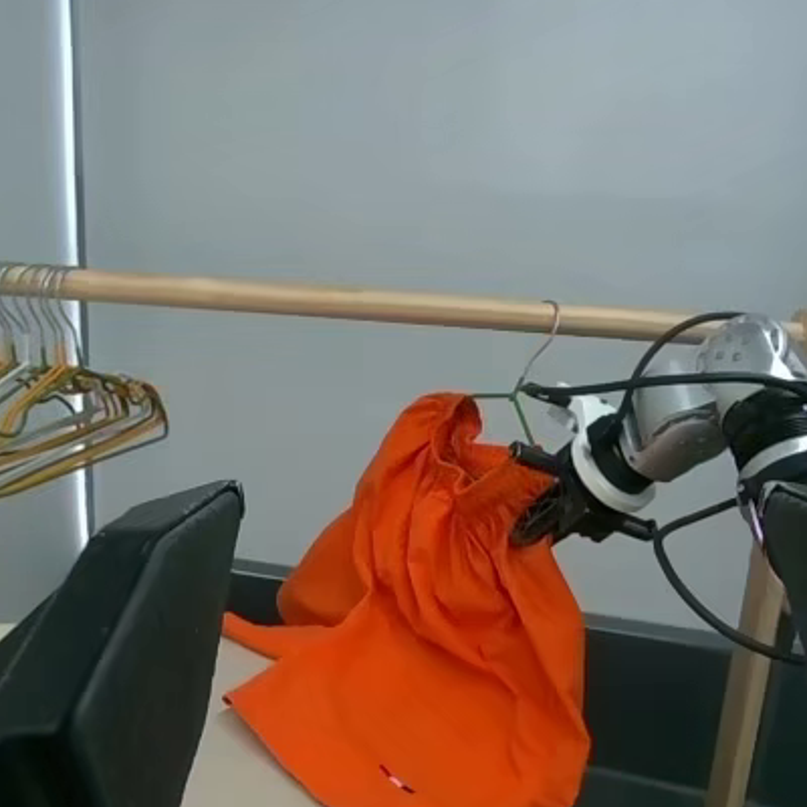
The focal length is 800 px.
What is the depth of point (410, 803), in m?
0.525
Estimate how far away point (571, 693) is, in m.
0.571
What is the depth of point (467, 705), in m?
0.607
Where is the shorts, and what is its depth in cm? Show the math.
Location: (448, 646)
Edge pixels: (321, 804), (544, 543)
Span in the image = √((544 - 321)² + (804 - 543)²) = 343 px
True span ≈ 24.3 cm
Depth = focal length × true span / span in the image = 800 × 24.3 / 343 = 56.7 cm
